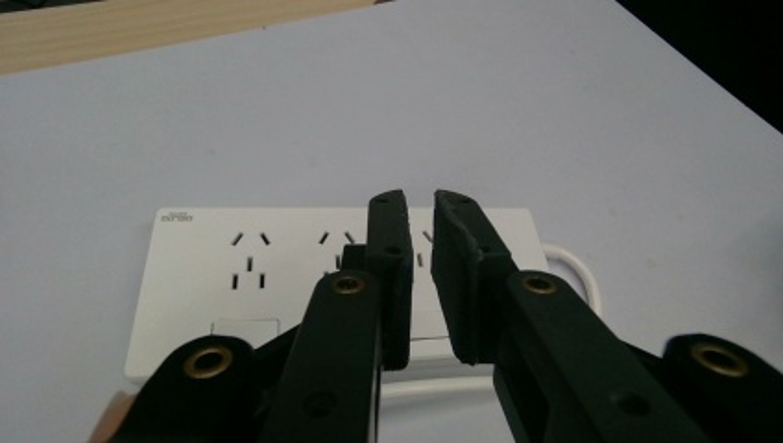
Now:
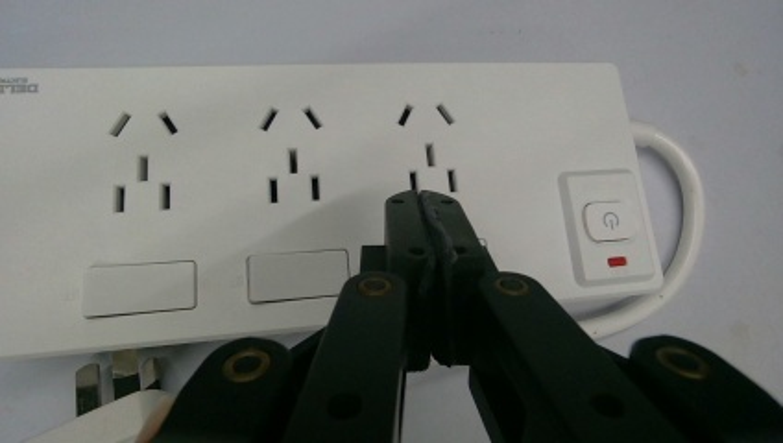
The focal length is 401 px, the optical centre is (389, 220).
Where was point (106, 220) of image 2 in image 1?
[226, 294]
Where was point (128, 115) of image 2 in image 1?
[242, 233]
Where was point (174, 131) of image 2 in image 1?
[268, 243]
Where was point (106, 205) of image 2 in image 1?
[227, 285]
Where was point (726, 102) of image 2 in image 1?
[606, 232]
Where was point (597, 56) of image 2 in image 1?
[521, 204]
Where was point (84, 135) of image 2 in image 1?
[216, 245]
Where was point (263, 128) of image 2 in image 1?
[320, 242]
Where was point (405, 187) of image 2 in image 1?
hidden
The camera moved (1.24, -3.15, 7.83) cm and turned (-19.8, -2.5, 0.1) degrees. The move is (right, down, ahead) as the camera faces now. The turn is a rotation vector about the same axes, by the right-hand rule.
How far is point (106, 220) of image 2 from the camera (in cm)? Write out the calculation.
Same point in image 1: (226, 294)
Lens distortion: small
With the camera's turn undone = (226, 294) rotated by (19.8, 2.5, -0.1) degrees = (247, 154)
Disparity in x = 247 − 106 = 141 px
Pixels from centre = 247 − 389 = -142 px
Depth = (focal length × move right − pixels from centre × move ahead) ÷ disparity = (401 × 1.24 − (-142) × 7.83) ÷ 141 = (497.24 − (-1111.86)) ÷ 141 = 1609.1 ÷ 141 = 11.4 cm
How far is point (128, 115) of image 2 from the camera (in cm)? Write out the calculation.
Same point in image 1: (242, 233)
Lens distortion: small
With the camera's turn undone = (242, 233) rotated by (19.8, 2.5, -0.1) degrees = (255, 91)
Disparity in x = 255 − 128 = 127 px
Pixels from centre = 255 − 389 = -134 px
Depth = (focal length × move right − pixels from centre × move ahead) ÷ disparity = (401 × 1.24 − (-134) × 7.83) ÷ 127 = (497.24 − (-1049.22)) ÷ 127 = 1546.46 ÷ 127 = 12.2 cm
